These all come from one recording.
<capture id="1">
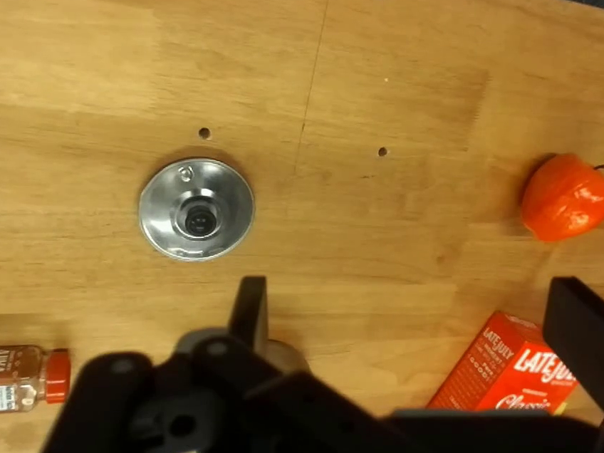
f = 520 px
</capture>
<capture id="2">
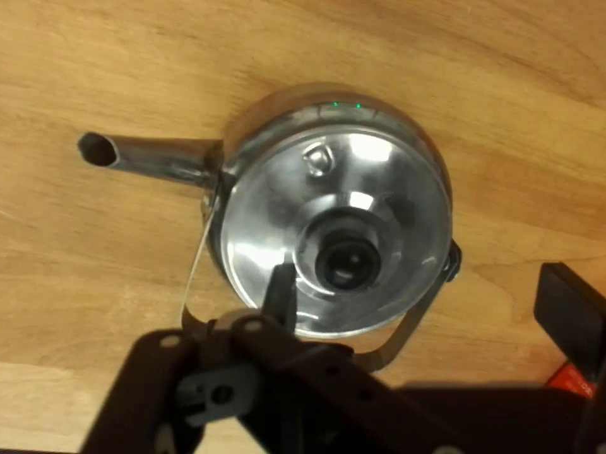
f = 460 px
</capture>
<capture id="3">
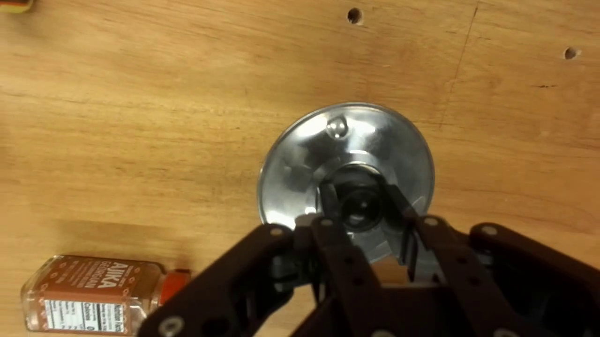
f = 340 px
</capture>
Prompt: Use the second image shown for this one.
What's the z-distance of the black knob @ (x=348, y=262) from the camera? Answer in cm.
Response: 16.5

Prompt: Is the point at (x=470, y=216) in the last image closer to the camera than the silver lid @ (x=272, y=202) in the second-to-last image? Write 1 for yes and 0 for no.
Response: 0

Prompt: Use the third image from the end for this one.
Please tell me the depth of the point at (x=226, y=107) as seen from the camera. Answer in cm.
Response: 41.3

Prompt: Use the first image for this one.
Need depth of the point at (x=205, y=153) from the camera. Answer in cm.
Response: 42.6

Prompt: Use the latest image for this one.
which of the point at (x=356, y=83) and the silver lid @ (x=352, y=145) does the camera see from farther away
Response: point at (x=356, y=83)

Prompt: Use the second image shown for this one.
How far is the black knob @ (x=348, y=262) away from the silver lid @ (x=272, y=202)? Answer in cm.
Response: 3.5

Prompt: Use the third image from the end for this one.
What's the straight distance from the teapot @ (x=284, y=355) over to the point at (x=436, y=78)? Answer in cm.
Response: 30.0

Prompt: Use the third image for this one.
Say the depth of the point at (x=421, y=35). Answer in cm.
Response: 23.3

